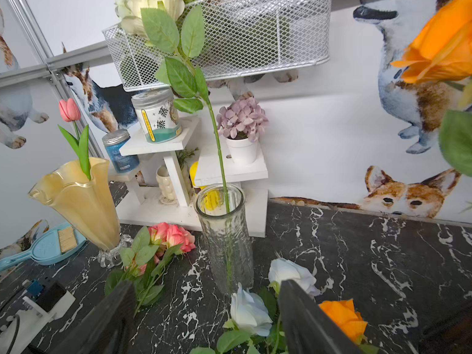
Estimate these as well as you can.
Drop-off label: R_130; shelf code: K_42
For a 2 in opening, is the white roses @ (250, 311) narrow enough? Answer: Nope.
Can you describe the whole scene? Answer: Several flowers lie on a dark, white-veined counter around a clear vase holding a tall green stem, with a yellowish vase and a pink tulip to the left. A small white shelf holds cans and a potted purplish plant beneath a wire mesh basket. The wall behind is decorated with pictures of foxes, and dark gripper fingers show at the bottom edge.
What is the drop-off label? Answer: R_130
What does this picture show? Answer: A robot gripper's view of a dark marbled counter with artificial-looking flowers, vases and a small white shelf.
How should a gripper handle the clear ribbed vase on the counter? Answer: Gently, keeping it upright
